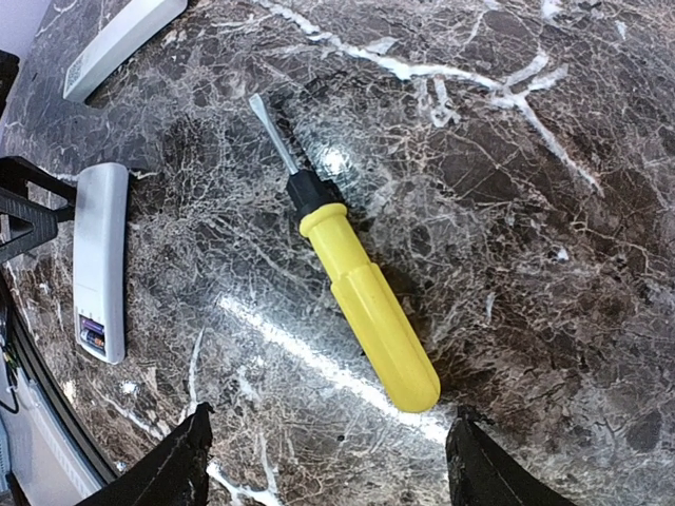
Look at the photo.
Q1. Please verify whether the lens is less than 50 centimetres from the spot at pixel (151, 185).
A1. Yes.

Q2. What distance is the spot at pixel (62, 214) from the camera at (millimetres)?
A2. Approximately 219 millimetres.

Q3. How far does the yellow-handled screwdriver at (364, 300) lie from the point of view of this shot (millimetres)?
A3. The depth is 121 millimetres.

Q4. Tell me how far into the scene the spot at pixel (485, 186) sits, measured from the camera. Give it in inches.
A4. I'd say 4.6 inches.

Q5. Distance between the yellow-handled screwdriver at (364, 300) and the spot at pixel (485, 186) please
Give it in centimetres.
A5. Straight line: 5.9 centimetres.

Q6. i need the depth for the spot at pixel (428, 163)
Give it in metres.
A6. Looks like 0.127 metres.

